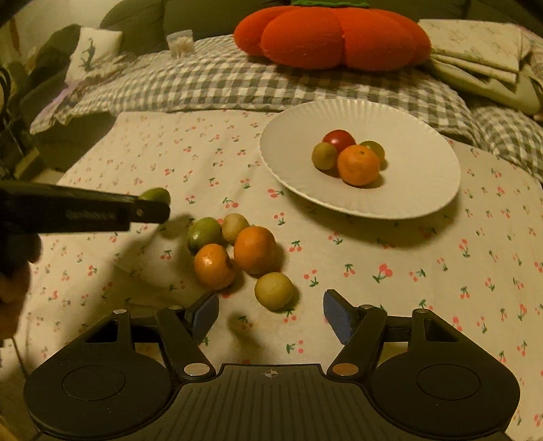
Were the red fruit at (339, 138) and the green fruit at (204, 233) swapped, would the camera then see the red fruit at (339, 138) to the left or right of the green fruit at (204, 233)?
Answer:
left
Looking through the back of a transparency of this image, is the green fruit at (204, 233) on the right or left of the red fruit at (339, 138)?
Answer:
right
